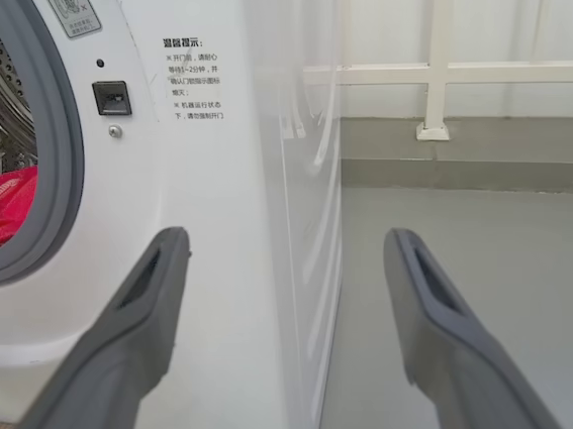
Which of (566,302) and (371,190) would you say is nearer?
(566,302)

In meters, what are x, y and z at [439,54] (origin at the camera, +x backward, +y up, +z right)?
(-1.117, 0.363, 0.341)

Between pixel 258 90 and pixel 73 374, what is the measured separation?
0.225m

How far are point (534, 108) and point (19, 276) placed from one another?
1214mm

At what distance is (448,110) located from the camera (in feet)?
4.167

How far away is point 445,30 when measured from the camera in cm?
108.8

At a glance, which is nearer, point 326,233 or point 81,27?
point 81,27

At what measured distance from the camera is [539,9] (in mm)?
1078

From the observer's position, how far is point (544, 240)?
3.097 ft

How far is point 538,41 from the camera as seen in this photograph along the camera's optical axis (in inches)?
43.01

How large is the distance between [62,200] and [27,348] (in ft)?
0.586

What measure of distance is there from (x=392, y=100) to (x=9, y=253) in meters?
1.044

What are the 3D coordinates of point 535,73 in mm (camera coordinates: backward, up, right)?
(-1104, 315, 550)

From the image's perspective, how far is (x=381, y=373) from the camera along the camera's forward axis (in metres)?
0.698

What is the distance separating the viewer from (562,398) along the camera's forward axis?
0.642 meters

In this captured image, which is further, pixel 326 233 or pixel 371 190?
pixel 371 190

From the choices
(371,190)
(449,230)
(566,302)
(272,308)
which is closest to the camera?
(272,308)

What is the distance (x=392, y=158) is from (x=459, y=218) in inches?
8.01

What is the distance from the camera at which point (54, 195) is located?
34.8 centimetres

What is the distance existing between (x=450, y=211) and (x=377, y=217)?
6.05 inches

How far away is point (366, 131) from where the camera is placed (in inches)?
49.76

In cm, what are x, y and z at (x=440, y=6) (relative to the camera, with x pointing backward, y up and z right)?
(-106.6, 45.0, 33.0)

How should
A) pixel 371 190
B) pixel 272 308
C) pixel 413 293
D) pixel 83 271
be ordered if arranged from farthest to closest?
pixel 371 190 → pixel 83 271 → pixel 272 308 → pixel 413 293
